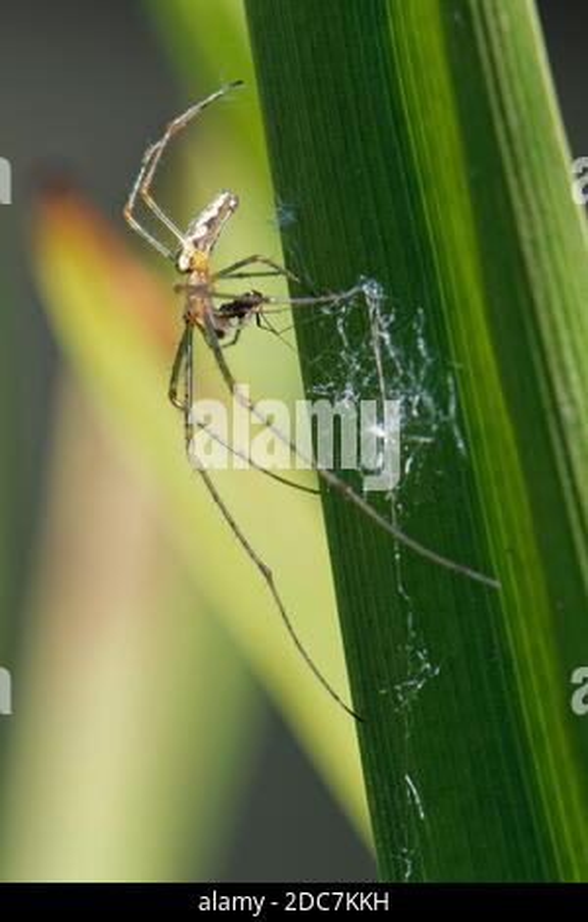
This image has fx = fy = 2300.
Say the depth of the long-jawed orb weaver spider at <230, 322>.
14.1 centimeters
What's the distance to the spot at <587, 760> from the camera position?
10.4 centimeters
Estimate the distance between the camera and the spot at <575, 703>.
10.5 centimeters
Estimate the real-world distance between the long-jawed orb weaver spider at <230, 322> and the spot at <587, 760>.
4.6 centimeters
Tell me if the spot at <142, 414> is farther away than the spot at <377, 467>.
yes
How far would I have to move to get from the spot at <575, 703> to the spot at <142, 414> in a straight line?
5.4 centimeters
